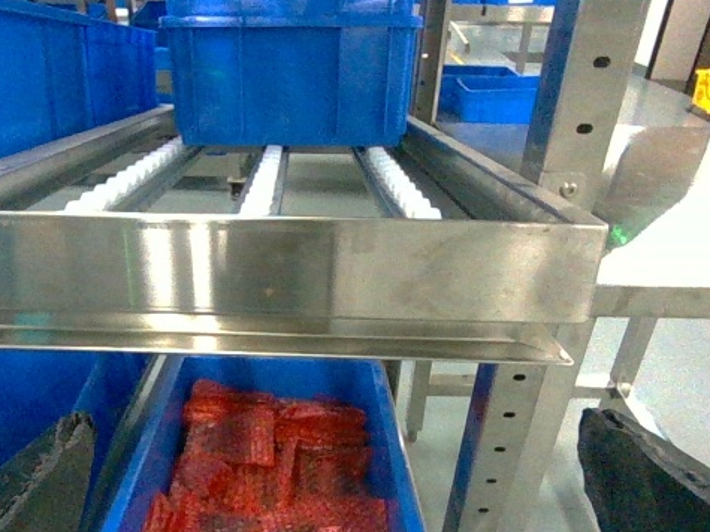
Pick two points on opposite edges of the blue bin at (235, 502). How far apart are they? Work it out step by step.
Actual size ≈ 34.9 cm
Edges: (115, 502), (416, 502)
Size in pixels = 416 - 115 = 301 px
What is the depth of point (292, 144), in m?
0.86
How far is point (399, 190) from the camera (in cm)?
60.4
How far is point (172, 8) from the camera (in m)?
0.80
